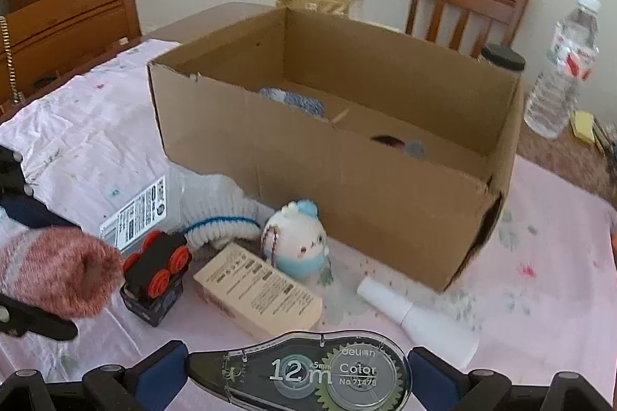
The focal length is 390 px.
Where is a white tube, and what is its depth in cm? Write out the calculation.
Position in the image: (417, 319)
Edge pixels: (407, 336), (423, 307)
Span in the image = √((423 - 407)² + (336 - 307)²) = 33 px
Physical span ≈ 2.2 cm
Distance = focal length × physical span / span in the image = 390 × 2.2 / 33 = 26.0 cm
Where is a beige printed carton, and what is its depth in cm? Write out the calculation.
Position in the image: (260, 293)
Edge pixels: (239, 325), (274, 268)
Span in the image = √((274 - 239)² + (325 - 268)²) = 67 px
Physical span ≈ 4.3 cm
Distance = focal length × physical span / span in the image = 390 × 4.3 / 67 = 25.0 cm
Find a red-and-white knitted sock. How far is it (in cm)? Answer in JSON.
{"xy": [55, 274], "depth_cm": 16.2}
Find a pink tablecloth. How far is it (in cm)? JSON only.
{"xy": [548, 266], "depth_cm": 30.3}
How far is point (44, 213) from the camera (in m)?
0.194
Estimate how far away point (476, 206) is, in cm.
21.1
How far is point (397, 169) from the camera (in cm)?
22.3
